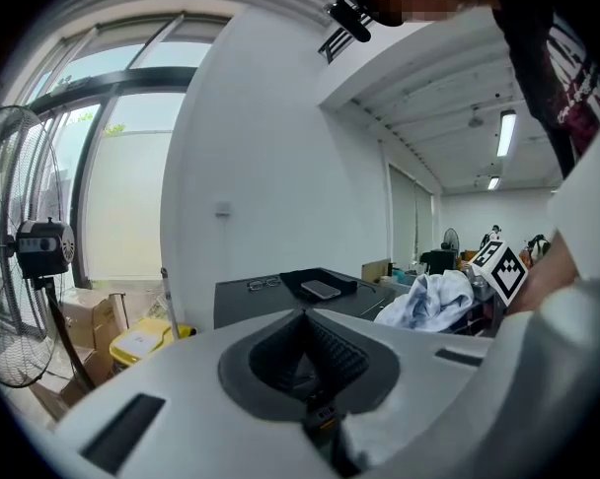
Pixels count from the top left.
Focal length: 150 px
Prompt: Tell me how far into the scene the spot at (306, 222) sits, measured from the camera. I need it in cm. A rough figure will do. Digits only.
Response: 117

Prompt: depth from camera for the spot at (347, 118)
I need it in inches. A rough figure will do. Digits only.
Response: 55

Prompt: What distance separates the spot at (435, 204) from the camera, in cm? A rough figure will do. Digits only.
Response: 351

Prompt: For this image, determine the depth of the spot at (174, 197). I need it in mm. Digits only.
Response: 697

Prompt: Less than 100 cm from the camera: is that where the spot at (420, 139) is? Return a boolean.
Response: False

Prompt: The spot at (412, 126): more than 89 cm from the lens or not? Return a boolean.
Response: True

